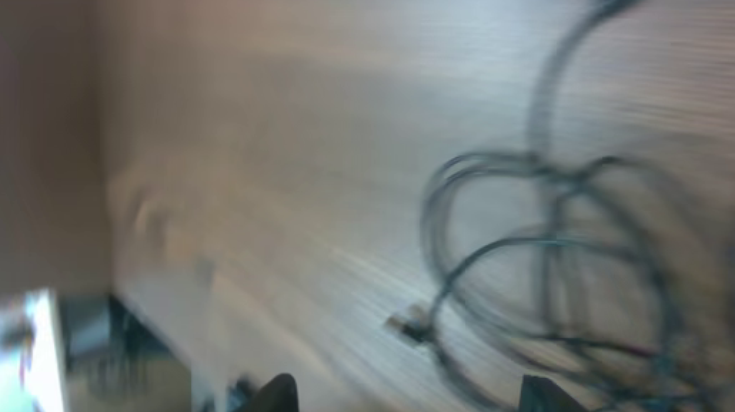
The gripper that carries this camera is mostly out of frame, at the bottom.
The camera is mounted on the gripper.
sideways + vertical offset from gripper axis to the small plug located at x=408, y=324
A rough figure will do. Shift 1cm left and 13cm down.
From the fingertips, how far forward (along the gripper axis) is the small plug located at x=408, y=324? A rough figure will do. That'd be 21cm.
